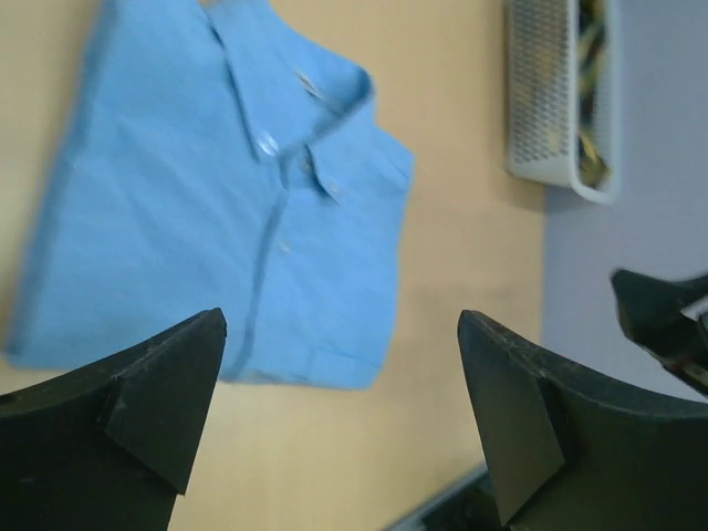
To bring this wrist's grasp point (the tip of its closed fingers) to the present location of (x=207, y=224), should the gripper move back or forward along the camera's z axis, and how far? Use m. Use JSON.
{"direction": "forward", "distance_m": 0.104}

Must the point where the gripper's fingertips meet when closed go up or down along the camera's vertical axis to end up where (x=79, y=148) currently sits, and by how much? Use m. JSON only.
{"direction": "up", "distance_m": 0.076}

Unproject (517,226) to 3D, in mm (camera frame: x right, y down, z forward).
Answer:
(257, -73, 692)

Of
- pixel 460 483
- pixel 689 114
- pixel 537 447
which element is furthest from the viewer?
pixel 689 114

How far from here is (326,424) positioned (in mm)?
374

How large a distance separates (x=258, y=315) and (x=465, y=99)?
0.415 metres

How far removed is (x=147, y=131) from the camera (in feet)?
0.744

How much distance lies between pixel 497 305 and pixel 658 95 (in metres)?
0.446

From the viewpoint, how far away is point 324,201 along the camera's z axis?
0.325 meters

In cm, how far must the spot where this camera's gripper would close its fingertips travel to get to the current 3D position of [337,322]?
19.7

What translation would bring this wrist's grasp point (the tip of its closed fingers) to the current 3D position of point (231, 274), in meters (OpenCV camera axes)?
(-0.071, -0.014, 0.118)

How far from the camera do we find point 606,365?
73.9 centimetres

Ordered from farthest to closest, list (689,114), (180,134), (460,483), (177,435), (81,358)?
(689,114) → (460,483) → (180,134) → (81,358) → (177,435)

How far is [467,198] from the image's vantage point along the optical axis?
21.99 inches

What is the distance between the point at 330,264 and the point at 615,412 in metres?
0.279

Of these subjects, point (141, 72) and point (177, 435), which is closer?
point (177, 435)

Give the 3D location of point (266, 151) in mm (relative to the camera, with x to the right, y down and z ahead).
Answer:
(-59, -78, 279)

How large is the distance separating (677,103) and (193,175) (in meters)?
0.778

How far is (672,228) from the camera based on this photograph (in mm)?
687

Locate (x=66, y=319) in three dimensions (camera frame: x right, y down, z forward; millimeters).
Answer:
(-138, 22, 203)

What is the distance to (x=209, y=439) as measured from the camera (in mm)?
288

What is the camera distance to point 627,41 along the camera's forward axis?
72.7cm

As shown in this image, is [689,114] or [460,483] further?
[689,114]

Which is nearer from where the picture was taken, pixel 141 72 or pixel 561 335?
pixel 141 72

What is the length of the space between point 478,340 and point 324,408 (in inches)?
10.63

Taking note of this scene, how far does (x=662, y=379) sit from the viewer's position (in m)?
0.688

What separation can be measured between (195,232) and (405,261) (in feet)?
0.829
